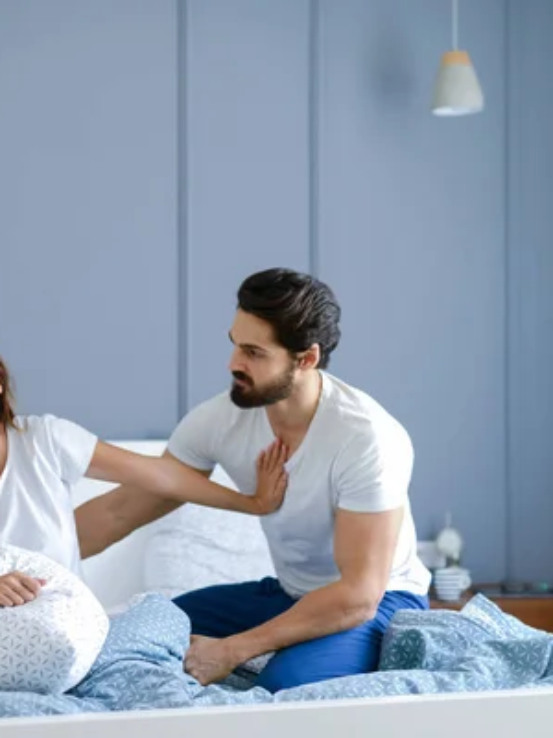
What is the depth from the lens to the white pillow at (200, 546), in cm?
355.1
